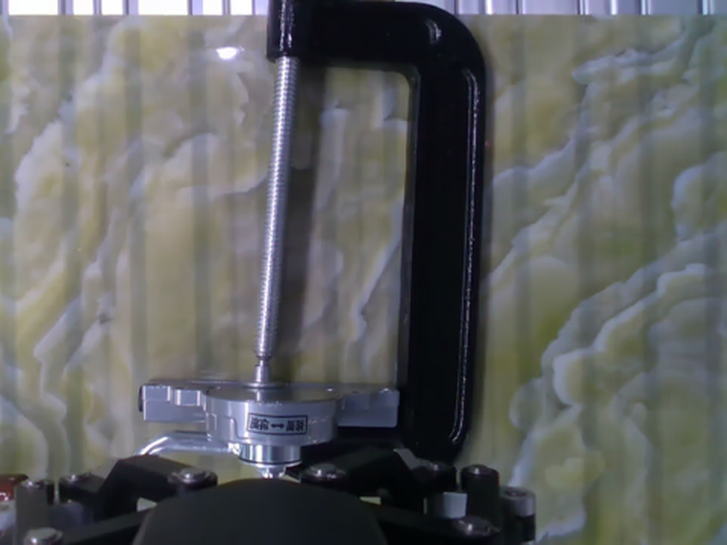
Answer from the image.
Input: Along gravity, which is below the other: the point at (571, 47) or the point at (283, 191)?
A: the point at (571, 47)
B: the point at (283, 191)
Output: A
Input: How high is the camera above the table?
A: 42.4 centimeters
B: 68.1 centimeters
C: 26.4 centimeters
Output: A
